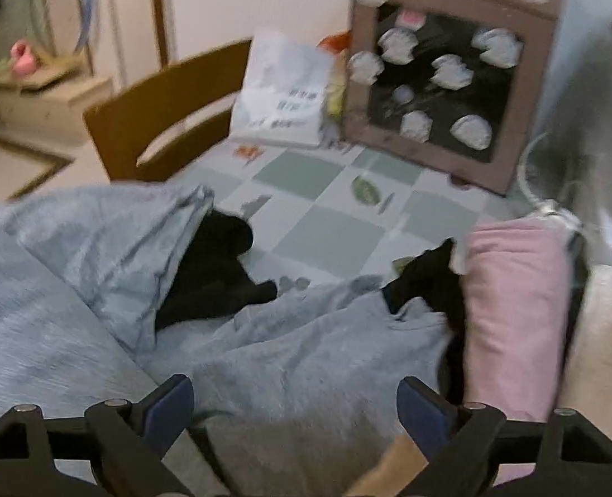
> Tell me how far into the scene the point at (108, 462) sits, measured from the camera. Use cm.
Roughly 6.5 cm
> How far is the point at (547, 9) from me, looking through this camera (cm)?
Roughly 35.2 cm
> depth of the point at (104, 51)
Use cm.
Roughly 221.5 cm
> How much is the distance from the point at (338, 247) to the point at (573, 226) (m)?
Roughly 0.270 m
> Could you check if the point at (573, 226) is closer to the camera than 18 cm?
No
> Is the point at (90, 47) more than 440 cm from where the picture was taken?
No
